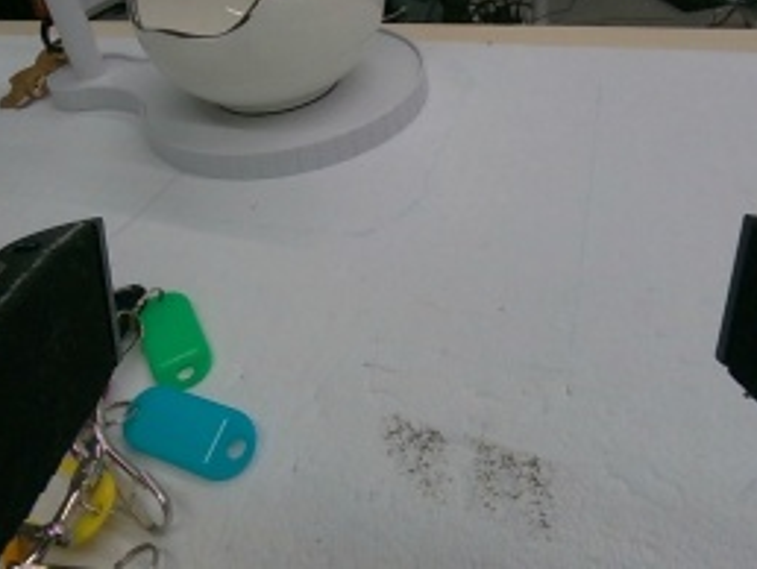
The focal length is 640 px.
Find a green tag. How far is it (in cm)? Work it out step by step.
Pixel: (174, 341)
Edge pixels: (144, 353), (200, 329)
Span in the image = √((200 - 144)² + (353 - 329)²) = 61 px
Real span ≈ 2.1 cm
Depth = focal length · real span / span in the image = 640 · 2.1 / 61 = 22.0 cm
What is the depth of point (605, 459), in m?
0.179
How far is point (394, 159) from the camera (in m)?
0.317
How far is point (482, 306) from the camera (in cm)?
23.2
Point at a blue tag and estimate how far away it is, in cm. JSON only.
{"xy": [186, 429], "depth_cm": 19.7}
